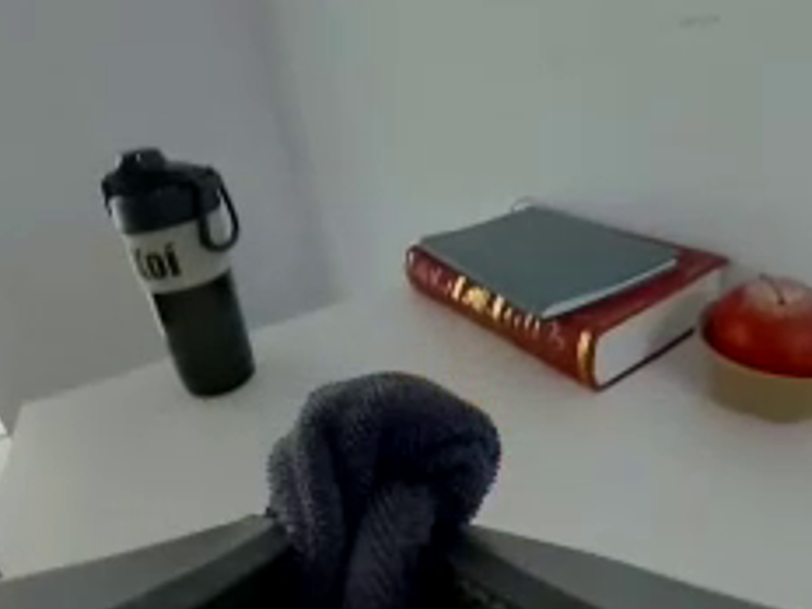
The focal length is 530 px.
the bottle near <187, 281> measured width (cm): 8
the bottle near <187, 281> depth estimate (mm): 406
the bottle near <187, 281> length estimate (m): 0.21
